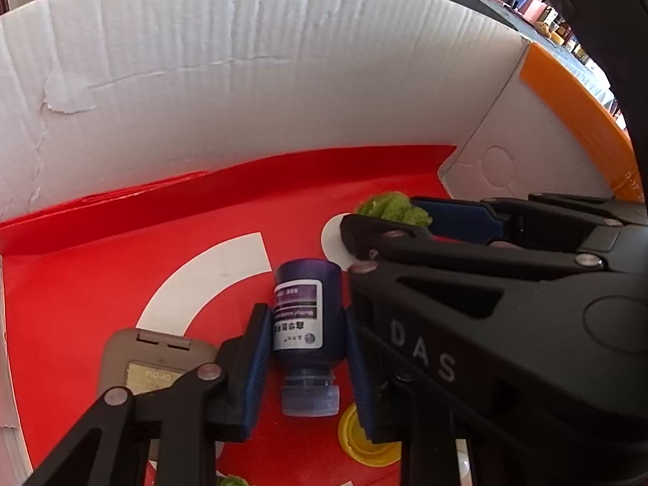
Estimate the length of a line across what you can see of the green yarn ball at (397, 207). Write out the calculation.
Real size: about 2.9 cm
Opposite edges: (365, 201), (427, 213)
Size in the image = sqrt((427 - 365)^2 + (213 - 201)^2) = 63 px
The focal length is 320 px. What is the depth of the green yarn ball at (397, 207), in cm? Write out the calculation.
Depth = focal length * real size / size in the image = 320 * 2.9 / 63 = 14.7 cm
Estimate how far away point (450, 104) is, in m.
0.14
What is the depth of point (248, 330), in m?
0.10
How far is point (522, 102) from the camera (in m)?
0.12
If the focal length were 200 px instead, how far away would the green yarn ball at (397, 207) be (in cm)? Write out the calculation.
Depth = focal length * real size / size in the image = 200 * 2.9 / 63 = 9.2 cm
